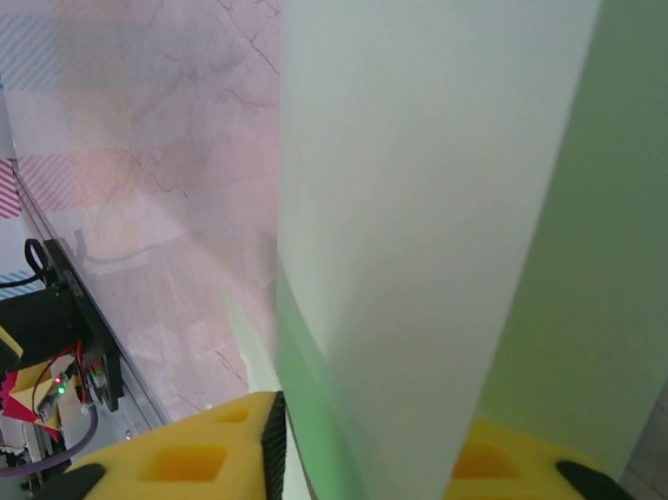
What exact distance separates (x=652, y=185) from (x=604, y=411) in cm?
3.7

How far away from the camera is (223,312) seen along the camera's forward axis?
18.1 cm

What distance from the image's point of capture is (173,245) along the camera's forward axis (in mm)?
205

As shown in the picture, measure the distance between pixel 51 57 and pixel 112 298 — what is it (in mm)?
170

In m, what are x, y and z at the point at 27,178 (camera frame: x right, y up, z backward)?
(-0.346, 0.081, -0.505)

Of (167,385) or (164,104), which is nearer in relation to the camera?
(164,104)

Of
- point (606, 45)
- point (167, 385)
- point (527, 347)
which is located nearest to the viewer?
point (606, 45)

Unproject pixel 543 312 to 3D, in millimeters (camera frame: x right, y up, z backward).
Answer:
(36, -11, -80)

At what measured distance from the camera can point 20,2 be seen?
13.42 inches

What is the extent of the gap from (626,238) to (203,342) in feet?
0.576

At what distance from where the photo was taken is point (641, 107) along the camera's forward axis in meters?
0.063

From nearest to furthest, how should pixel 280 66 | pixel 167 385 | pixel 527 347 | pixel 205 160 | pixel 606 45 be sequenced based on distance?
pixel 606 45, pixel 527 347, pixel 280 66, pixel 205 160, pixel 167 385

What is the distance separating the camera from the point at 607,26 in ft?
0.207

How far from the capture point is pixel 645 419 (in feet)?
0.236

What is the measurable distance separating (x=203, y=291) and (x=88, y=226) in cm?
18.7

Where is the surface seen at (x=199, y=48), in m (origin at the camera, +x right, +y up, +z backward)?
(-0.044, 0.066, -0.148)

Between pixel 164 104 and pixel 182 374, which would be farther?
pixel 182 374

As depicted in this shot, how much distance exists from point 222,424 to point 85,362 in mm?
403

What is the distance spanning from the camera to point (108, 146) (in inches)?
9.74

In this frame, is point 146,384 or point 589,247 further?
point 146,384

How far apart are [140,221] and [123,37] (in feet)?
0.289

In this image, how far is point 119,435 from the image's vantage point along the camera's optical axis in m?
0.416

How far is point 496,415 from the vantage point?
0.093m
